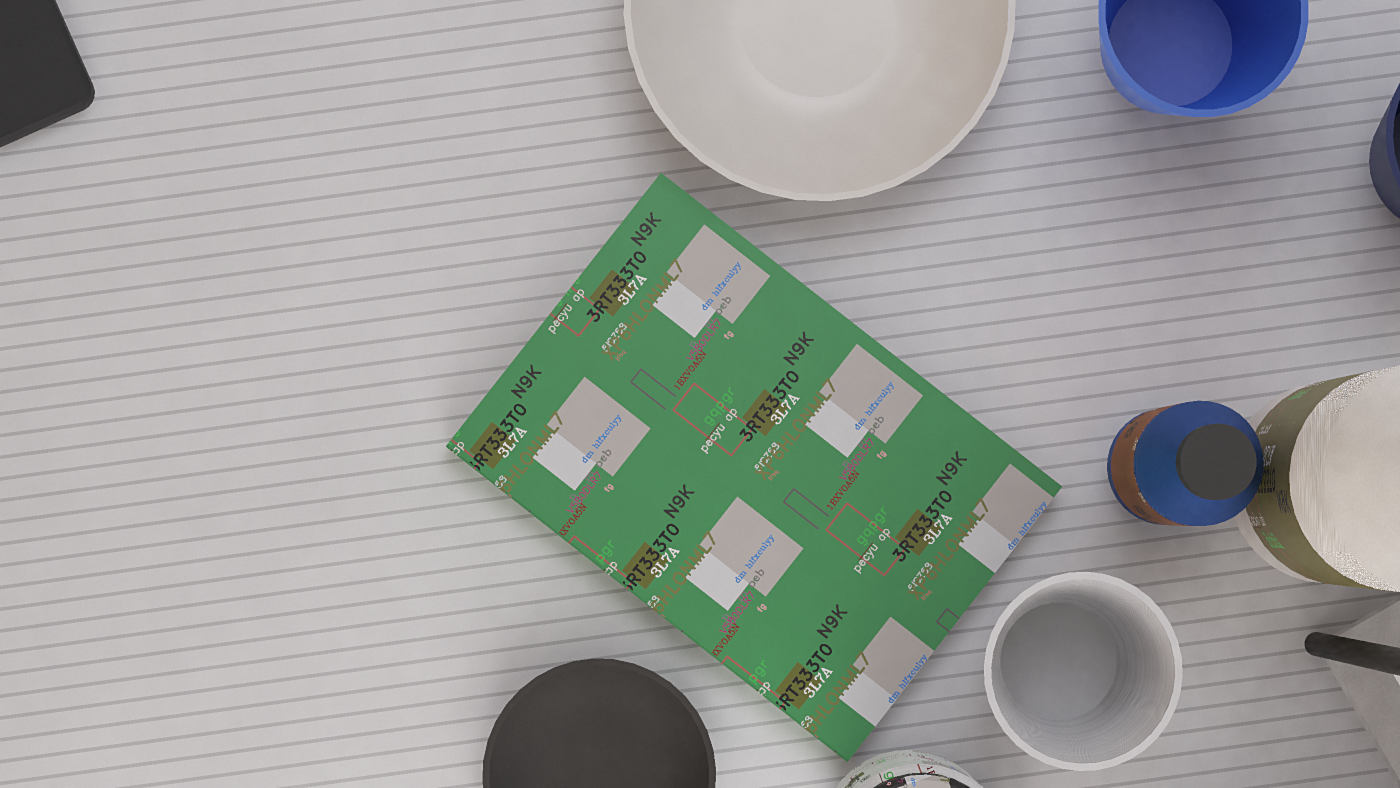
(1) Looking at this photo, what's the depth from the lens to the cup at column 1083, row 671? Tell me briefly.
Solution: Roughly 1.48 m.
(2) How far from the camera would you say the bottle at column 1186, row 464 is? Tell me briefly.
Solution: Looks like 1.33 m.
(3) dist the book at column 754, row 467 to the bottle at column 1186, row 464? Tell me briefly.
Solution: Just about 0.21 m.
